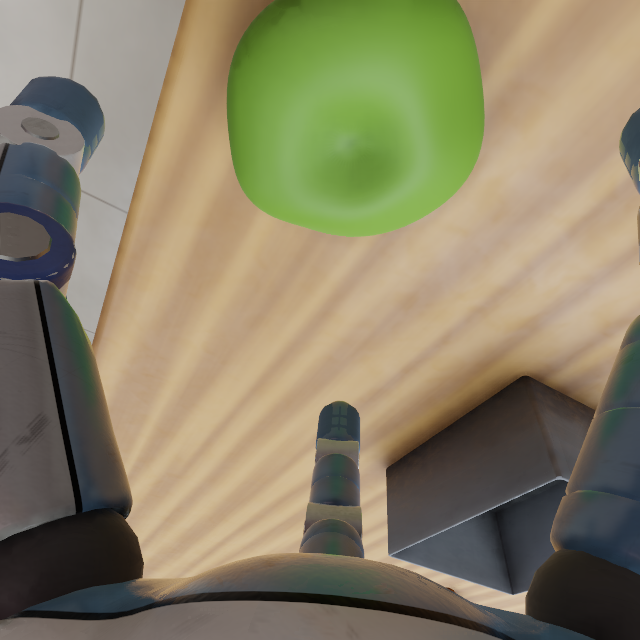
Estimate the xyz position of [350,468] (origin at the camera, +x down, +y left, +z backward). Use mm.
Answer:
(54, -11, -155)

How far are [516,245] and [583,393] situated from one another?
0.19 meters

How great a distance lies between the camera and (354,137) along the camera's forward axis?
0.20 metres

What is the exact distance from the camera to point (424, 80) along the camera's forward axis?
0.557 feet

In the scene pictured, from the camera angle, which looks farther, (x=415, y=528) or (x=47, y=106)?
(x=415, y=528)

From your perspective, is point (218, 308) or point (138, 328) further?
point (138, 328)

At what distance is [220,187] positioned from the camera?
0.29 metres

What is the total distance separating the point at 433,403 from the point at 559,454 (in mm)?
123

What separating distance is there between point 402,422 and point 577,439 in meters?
0.16

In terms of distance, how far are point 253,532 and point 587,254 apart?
636 mm

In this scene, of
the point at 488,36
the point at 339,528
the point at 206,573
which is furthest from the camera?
the point at 488,36

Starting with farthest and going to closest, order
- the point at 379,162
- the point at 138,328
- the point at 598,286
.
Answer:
the point at 138,328 > the point at 598,286 > the point at 379,162

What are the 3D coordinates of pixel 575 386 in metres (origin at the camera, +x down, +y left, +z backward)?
(0.062, -0.236, -0.397)

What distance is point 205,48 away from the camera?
0.24m

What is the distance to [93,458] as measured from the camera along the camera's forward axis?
5.4 cm

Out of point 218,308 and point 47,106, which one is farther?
point 218,308

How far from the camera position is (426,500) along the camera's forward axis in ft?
1.43

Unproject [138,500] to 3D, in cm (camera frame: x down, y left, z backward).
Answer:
(27.6, 27.8, -65.7)

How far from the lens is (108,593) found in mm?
43

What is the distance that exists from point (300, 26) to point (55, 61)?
1.16 m

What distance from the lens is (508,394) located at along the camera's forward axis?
397 mm

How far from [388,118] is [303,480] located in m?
0.49

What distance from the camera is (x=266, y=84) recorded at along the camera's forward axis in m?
0.17
